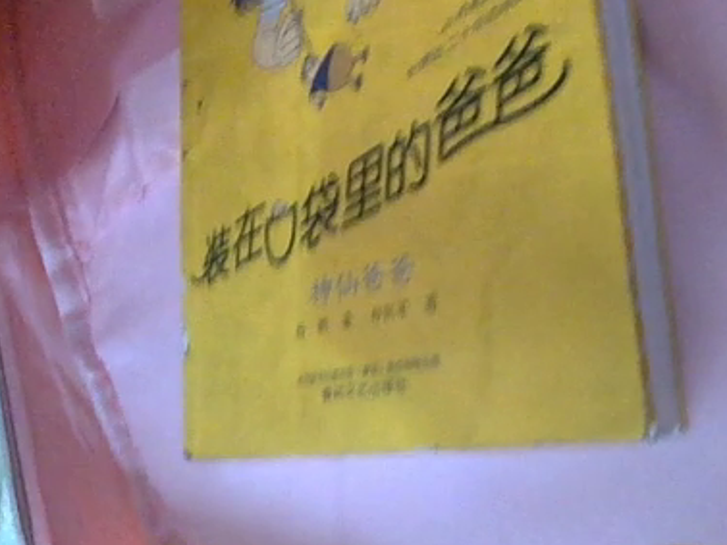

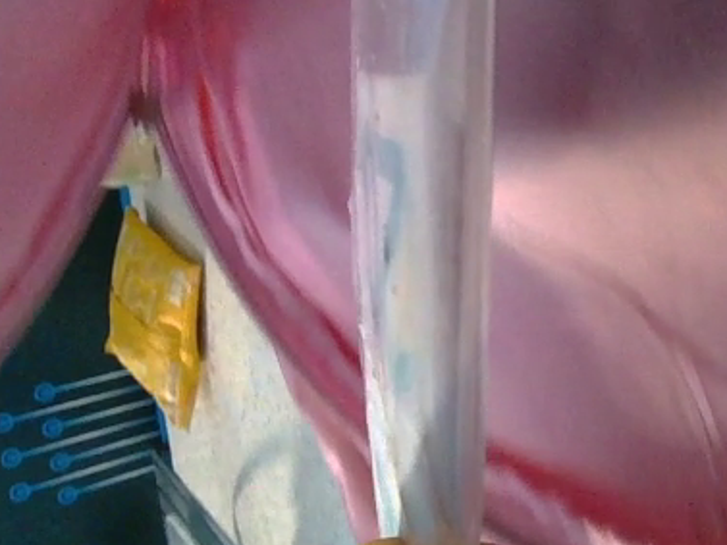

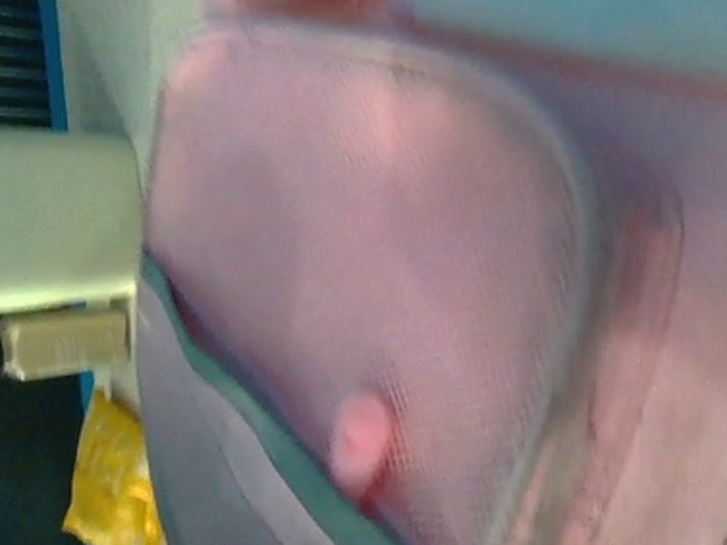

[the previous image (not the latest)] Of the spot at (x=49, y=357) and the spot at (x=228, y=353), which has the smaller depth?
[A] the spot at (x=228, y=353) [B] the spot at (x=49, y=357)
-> [A]
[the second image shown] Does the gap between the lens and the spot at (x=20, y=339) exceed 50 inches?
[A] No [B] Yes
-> [A]
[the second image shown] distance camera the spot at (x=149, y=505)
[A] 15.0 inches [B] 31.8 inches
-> [B]
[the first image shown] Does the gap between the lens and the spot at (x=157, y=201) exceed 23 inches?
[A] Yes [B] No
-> [B]
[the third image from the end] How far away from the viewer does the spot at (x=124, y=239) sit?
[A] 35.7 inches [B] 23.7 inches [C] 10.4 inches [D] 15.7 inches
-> [C]
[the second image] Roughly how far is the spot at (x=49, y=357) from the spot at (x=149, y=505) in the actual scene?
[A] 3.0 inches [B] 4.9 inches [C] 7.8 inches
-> [C]
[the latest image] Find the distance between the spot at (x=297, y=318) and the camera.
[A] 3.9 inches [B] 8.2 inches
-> [B]
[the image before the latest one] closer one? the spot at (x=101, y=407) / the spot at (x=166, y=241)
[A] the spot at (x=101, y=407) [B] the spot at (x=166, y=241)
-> [B]
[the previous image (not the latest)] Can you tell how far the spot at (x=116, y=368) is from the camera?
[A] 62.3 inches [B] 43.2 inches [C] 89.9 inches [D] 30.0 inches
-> [D]
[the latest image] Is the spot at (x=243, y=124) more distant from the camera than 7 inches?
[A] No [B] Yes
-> [B]
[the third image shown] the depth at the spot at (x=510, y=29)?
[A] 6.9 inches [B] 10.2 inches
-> [A]
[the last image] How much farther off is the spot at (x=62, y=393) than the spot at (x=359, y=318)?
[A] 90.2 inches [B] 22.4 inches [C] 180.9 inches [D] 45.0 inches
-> [B]
